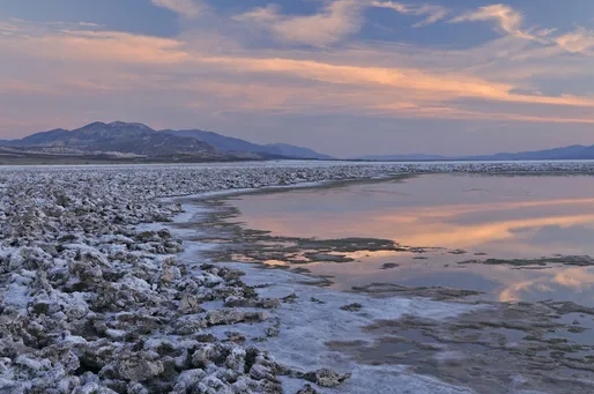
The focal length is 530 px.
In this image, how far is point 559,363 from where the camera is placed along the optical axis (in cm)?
591

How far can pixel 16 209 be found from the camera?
17086 mm

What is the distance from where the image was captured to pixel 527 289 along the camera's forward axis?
916cm

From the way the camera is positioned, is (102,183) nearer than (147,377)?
No

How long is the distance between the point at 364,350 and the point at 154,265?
5.13 m

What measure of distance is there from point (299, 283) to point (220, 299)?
6.03 ft

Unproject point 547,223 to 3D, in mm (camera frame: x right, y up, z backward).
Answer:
(8315, -885, -17666)

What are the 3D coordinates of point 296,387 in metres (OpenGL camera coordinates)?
(-0.01, -1.92, -5.30)

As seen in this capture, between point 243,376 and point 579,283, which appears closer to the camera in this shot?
point 243,376

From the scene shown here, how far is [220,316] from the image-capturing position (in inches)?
288

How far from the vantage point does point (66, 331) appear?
6.20 m

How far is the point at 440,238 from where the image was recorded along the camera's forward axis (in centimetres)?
1472

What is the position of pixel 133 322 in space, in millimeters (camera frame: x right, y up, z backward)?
(-2167, -1669, -6971)

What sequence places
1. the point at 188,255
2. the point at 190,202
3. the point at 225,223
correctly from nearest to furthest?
1. the point at 188,255
2. the point at 225,223
3. the point at 190,202

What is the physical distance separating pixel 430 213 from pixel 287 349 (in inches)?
608

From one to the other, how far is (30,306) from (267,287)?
3816mm

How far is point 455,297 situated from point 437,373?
10.5 ft

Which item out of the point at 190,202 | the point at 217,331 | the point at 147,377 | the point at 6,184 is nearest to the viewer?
the point at 147,377

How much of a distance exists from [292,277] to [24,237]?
6415 mm

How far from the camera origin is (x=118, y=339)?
6358mm

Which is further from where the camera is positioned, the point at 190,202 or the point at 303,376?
the point at 190,202

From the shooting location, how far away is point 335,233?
1564 cm

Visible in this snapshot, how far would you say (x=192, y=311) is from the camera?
7682 millimetres
